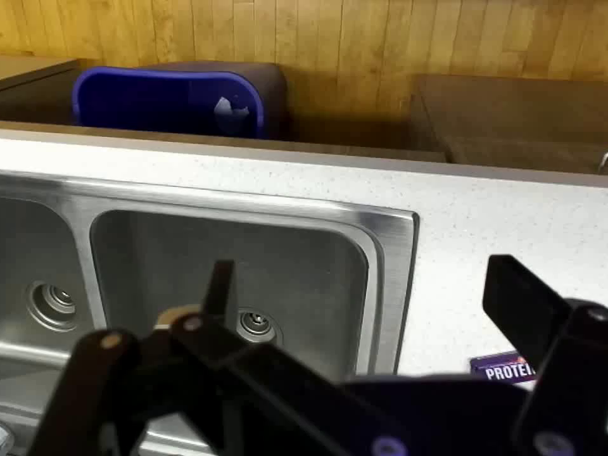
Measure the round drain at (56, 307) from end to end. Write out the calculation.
Real span ≈ 8.5 cm
Endpoints: (28, 303), (75, 311)
Apparent span = √((75 − 28)² + (311 − 303)²) = 48 px
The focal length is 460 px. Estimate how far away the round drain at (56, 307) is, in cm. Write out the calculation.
Depth = focal length × real span / apparent span = 460 × 8.5 / 48 = 81.5 cm
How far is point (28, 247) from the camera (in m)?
0.80
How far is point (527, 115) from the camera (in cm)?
82.1
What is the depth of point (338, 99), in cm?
128.3
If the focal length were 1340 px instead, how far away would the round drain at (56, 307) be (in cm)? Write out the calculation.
Depth = focal length × real span / apparent span = 1340 × 8.5 / 48 = 237.3 cm
